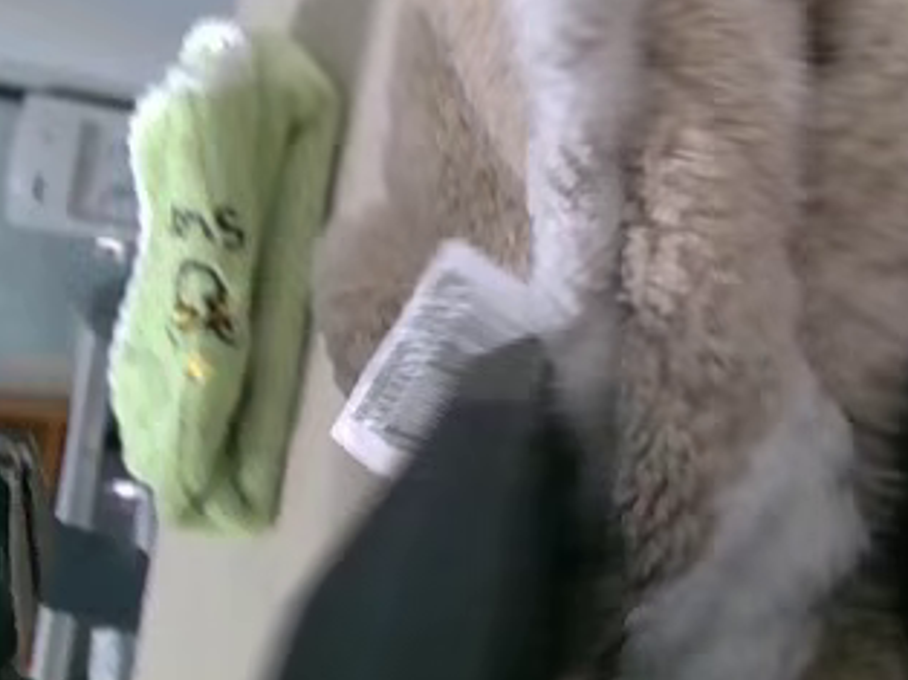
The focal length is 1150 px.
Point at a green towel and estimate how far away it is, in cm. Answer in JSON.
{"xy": [238, 125], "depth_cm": 36.0}
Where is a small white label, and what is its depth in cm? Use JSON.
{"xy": [464, 311], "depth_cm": 11.3}
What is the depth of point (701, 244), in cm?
7.4
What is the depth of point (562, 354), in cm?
7.7
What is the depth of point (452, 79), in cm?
11.6
